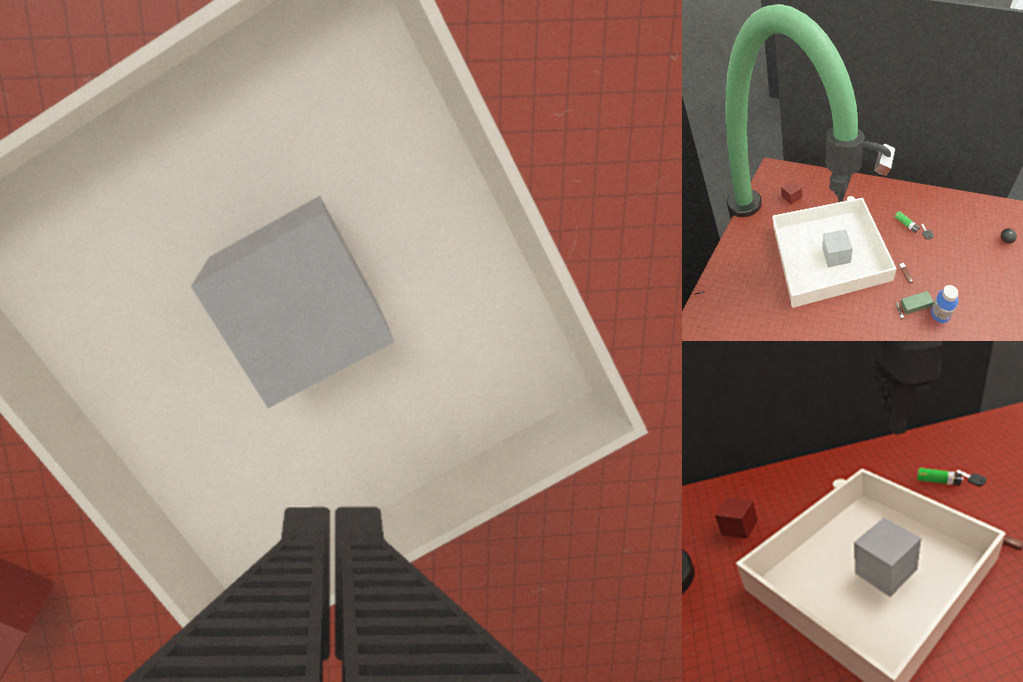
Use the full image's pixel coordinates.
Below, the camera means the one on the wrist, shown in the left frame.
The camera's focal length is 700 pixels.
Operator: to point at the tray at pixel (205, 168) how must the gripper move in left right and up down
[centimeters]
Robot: 5.6 cm left and 4.7 cm up, roughly.
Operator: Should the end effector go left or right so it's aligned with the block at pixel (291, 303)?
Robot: Left, I think.
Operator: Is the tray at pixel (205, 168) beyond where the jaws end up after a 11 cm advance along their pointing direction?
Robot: yep
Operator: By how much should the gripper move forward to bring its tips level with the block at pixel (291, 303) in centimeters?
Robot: 15.2 cm along the approach axis.
